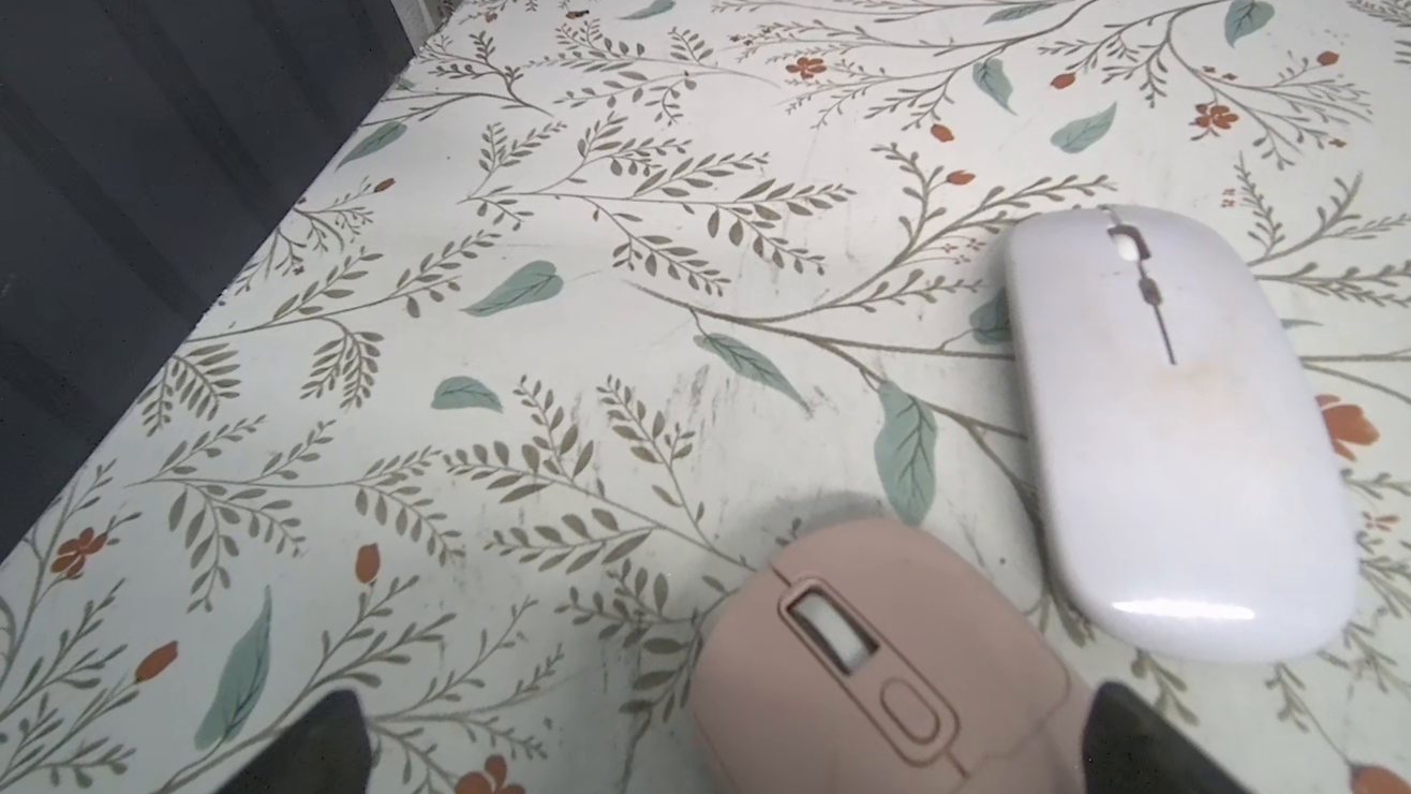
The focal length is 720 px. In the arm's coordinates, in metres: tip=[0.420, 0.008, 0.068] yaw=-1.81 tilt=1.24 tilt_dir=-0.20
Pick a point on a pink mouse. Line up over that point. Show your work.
Pink mouse: pixel (893, 741)
Going straight down, the gripper lands at: (743, 779)
Offset right in the picture ≈ 0.024 m
Offset up in the picture ≈ 0.003 m
Picture right, in the arm's axes = (cos(yaw), sin(yaw)) = (cos(-1.81), sin(-1.81)) = (-0.237, -0.972)
Picture up, in the arm's axes = (-sin(yaw), cos(yaw)) = (0.972, -0.237)
Move = offset right × picture right + offset up × picture up = 0.024 × (-0.237, -0.972) + 0.003 × (0.972, -0.237) = (-0.003, -0.024) m
Target = tip + move = (0.420, 0.008) + (-0.003, -0.024) = (0.417, -0.016) m
Distance to move = √((-0.003)² + (-0.024)²) = 0.024 m
Lined up to begin with (within 0.02 m)? 0.024 ≥ 0.02, so no
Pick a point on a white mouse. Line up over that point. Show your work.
White mouse: pixel (1172, 427)
Going straight down, the gripper lands at: (743, 779)
Offset right in the picture ≈ 0.090 m
Offset up in the picture ≈ 0.057 m
Picture right, in the arm's axes = (cos(yaw), sin(yaw)) = (cos(-1.81), sin(-1.81)) = (-0.237, -0.972)
Picture up, in the arm's axes = (-sin(yaw), cos(yaw)) = (0.972, -0.237)
Move = offset right × picture right + offset up × picture up = 0.090 × (-0.237, -0.972) + 0.057 × (0.972, -0.237) = (0.034, -0.101) m
Target = tip + move = (0.420, 0.008) + (0.034, -0.101) = (0.454, -0.093) m
Distance to move = √(0.034² + (-0.101)²) = 0.107 m
Lined up to begin with (within 0.02 m)? 0.107 ≥ 0.02, so no
